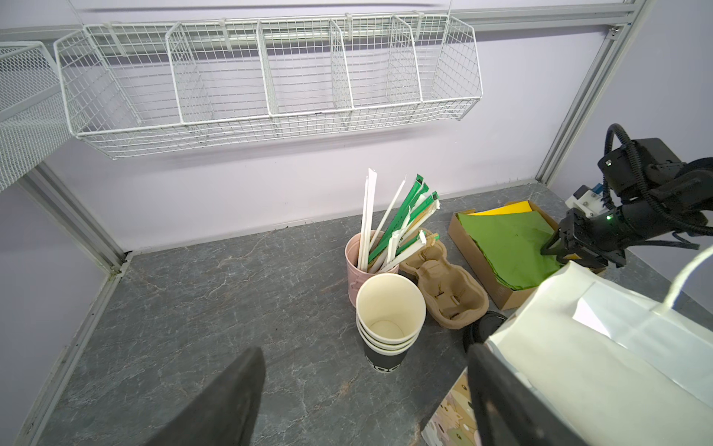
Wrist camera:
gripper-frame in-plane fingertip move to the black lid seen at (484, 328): Right by 19.7 centimeters / down by 23.2 centimeters.
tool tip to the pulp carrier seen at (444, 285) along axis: 30.9 centimeters.
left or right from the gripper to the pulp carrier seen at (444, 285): Right.
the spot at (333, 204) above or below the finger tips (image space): Above.
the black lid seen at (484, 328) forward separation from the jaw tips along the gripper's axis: 21.7 centimeters.
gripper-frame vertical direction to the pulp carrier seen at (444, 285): Down.
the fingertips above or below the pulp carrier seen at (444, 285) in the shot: Below.
